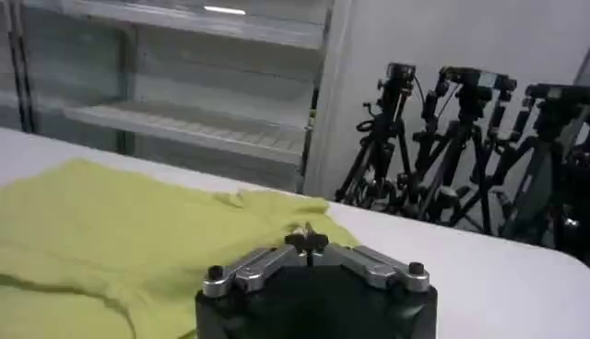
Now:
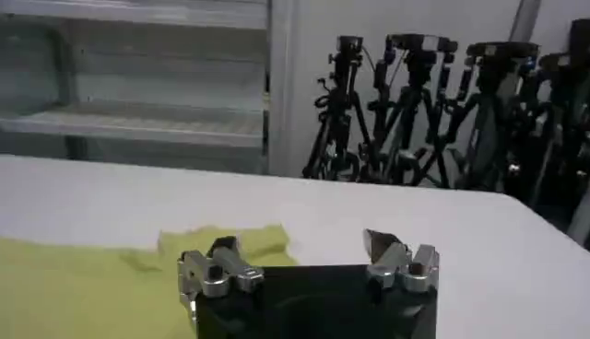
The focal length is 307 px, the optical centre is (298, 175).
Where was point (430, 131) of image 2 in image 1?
[477, 170]
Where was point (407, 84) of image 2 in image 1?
[456, 118]
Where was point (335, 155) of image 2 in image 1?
[373, 182]
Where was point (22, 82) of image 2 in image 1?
[89, 77]
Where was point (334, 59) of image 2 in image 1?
[383, 85]
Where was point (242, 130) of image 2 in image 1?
[283, 145]
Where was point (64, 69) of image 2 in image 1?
[126, 68]
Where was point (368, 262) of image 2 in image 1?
hidden
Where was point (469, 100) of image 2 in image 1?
[524, 143]
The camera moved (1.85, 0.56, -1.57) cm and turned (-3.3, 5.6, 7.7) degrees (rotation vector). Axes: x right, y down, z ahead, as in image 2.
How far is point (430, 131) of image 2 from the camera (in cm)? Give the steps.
Same point in image 1: (477, 170)
Lens distortion: small
Without the rotation = (477, 170) rotated by (3.3, -5.6, -7.7) degrees = (436, 132)
Shift in x = 436 − 430 = 6 px, too small to triangulate
Depth ≈ 120.1 cm
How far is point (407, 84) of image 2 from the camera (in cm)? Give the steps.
Same point in image 1: (456, 118)
Lens distortion: small
Without the rotation = (456, 118) rotated by (3.3, -5.6, -7.7) degrees = (412, 84)
Shift in x = 412 − 407 = 5 px, too small to triangulate
Depth ≈ 122.6 cm
